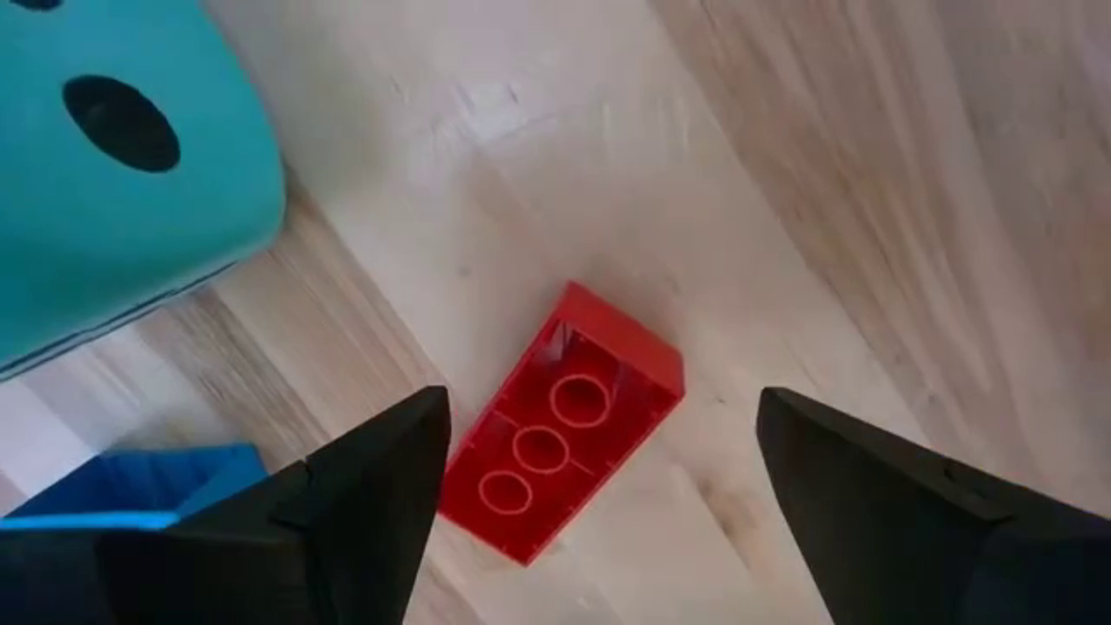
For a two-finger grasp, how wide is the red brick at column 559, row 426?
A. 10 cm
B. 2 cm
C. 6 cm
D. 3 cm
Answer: D.
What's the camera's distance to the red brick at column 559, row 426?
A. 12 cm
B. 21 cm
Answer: A.
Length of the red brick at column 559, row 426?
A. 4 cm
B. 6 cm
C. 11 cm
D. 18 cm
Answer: B.
